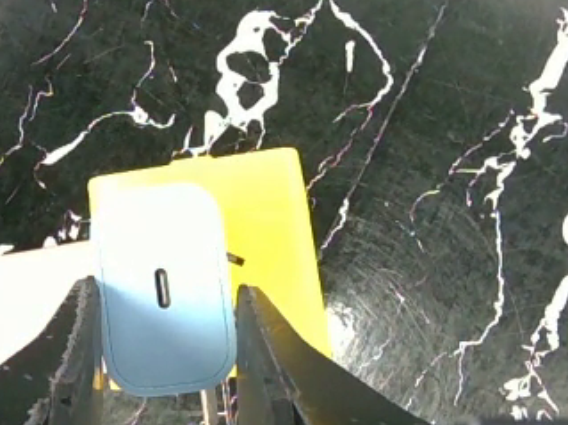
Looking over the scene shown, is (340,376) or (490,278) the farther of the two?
(490,278)

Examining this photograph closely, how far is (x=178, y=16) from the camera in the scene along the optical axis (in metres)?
0.253

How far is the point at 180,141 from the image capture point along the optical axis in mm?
248

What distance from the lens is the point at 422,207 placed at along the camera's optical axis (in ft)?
0.810

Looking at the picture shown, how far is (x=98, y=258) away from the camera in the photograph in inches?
5.48

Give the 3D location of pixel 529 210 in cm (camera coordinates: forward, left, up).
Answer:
(24.8, -8.1, 0.1)

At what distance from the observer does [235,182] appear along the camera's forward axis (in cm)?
18.4

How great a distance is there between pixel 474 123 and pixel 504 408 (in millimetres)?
96

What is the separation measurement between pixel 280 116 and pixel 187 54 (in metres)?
0.041

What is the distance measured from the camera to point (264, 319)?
120 mm

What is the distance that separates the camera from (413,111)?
251 mm

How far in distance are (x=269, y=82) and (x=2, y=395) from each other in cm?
18.4

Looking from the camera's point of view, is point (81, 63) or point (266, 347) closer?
point (266, 347)

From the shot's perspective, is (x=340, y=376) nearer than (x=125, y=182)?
Yes

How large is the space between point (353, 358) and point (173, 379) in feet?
0.371

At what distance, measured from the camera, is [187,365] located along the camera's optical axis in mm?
138

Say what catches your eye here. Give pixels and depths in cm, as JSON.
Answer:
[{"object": "plug", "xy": [162, 294], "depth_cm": 13.9}]

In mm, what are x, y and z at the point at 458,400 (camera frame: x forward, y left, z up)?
(240, -57, -62)
